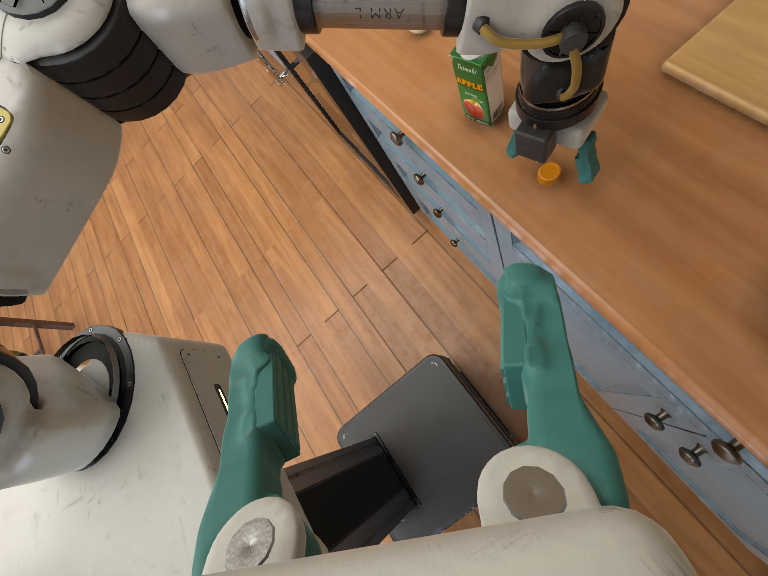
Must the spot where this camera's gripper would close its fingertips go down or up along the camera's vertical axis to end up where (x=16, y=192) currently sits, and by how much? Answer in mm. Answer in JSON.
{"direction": "up", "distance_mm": 69}

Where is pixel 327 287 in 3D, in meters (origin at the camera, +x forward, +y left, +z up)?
(1.611, 0.255, 0.002)

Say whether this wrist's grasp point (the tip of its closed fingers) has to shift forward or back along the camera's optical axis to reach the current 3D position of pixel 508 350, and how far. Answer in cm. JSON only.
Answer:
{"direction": "back", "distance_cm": 3.7}

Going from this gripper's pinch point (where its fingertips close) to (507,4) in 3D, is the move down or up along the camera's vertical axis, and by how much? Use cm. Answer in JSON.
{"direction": "up", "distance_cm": 18.5}

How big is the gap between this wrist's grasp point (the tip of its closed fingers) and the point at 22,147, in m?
0.244

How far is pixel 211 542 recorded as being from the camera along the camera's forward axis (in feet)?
0.226

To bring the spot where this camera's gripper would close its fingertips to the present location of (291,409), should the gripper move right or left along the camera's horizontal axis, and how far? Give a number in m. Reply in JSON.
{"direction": "left", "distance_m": 0.030}

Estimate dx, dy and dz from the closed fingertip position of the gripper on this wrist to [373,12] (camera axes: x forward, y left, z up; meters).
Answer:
(0.109, 0.008, 0.191)

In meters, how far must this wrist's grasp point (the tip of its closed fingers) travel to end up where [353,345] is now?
1.397

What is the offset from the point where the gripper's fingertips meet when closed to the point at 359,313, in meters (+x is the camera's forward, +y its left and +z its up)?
(1.397, 0.106, -0.096)

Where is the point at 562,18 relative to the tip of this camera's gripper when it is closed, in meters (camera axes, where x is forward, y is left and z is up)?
(0.095, -0.107, 0.176)

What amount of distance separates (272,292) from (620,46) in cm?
155.4

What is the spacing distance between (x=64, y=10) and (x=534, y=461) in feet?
0.991

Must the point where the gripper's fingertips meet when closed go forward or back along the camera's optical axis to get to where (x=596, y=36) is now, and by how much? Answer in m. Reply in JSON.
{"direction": "forward", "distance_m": 0.105}

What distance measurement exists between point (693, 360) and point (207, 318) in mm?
1918

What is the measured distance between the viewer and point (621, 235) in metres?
0.400

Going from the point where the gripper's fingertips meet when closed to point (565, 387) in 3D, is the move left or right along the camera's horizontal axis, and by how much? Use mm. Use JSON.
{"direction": "right", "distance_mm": 36}

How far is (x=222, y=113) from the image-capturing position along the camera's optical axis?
2.200 meters

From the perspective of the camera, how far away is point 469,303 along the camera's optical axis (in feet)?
4.452

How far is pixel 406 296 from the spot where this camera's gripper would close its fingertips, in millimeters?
1340
